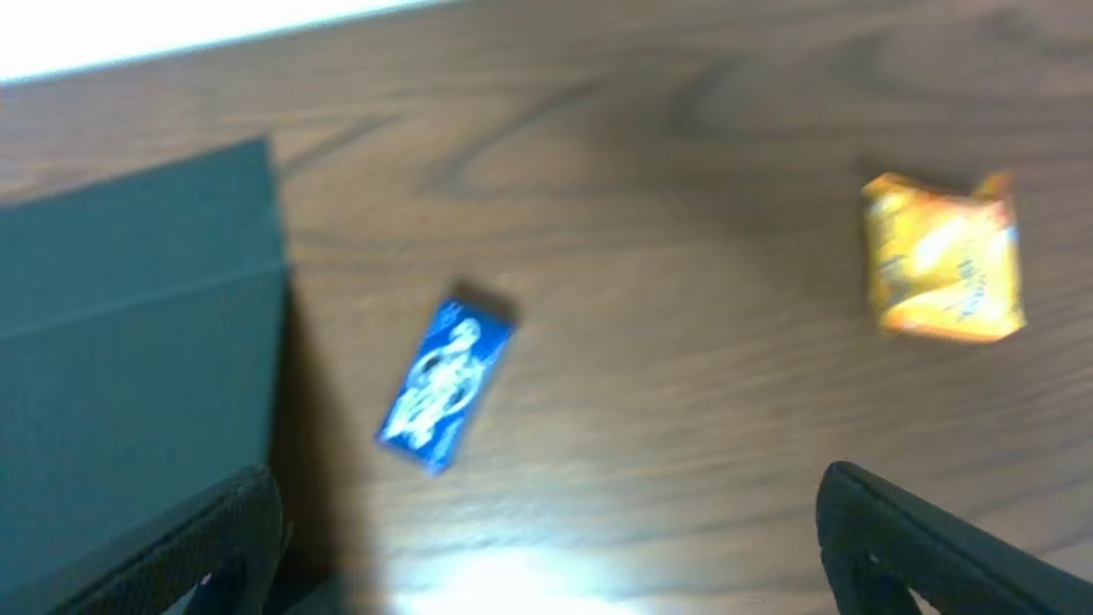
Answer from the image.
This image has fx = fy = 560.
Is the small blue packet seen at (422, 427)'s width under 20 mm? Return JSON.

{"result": false}

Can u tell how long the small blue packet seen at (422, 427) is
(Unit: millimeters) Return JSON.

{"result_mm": 78}

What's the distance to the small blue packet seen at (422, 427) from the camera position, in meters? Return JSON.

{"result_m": 0.268}

